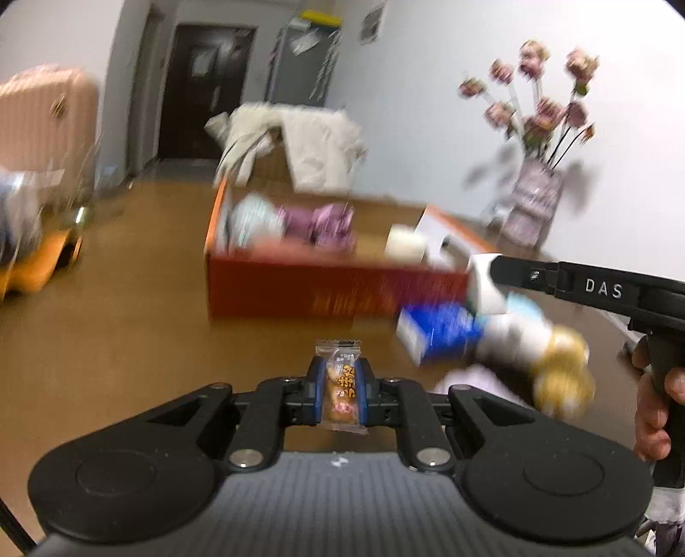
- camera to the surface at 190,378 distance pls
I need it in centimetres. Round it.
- 20 cm
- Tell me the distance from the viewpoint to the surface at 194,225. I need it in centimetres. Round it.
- 42 cm
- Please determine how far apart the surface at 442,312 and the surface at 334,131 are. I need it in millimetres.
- 1004 mm
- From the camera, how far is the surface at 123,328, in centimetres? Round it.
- 22 cm
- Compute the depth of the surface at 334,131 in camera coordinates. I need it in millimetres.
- 1097 mm
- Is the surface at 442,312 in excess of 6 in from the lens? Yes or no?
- yes
